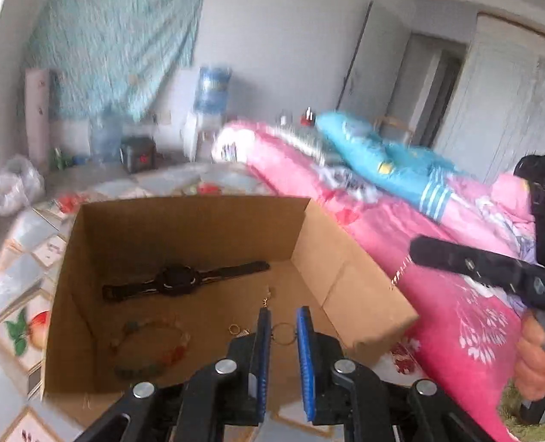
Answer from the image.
Is the point at [392, 101] nearer to the camera than the point at [165, 336], or the other way round? Tell me briefly.
The point at [165, 336], by the look of it.
Is the point at [450, 433] nearer to the camera than the point at [141, 117], or the other way round? Tell me briefly.
The point at [450, 433], by the look of it.
Is the point at [123, 336] nearer to the camera than the point at [129, 148], or the other way round? Tell me briefly.
The point at [123, 336], by the look of it.
how far away is the point at [363, 177] from the camera in this shot
In mm, please. Tell me briefly.
773 millimetres, roughly.
Estimate the real-world distance between the point at [129, 148] and the point at [450, 433]. In mm, please. Tell me briefly.
Estimated: 1804 millimetres.
Give me the direct distance from the point at [165, 336] to the point at [141, 117]. In mm, please. Tell me briefly.
Approximately 1854 millimetres.
